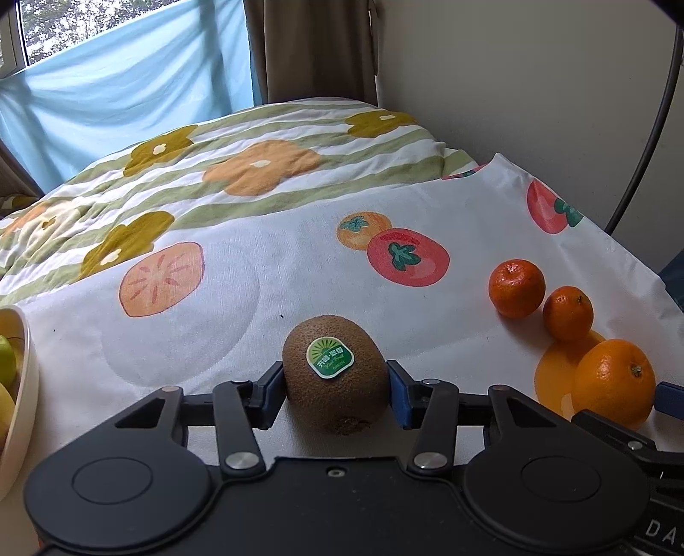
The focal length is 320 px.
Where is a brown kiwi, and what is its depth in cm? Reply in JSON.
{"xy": [343, 404], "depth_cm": 12.3}
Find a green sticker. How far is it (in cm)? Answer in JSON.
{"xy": [328, 356], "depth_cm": 13.0}
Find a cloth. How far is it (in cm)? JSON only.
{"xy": [310, 47], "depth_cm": 101.9}
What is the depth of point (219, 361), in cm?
18.0
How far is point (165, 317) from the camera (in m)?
0.203
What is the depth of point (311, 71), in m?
1.109
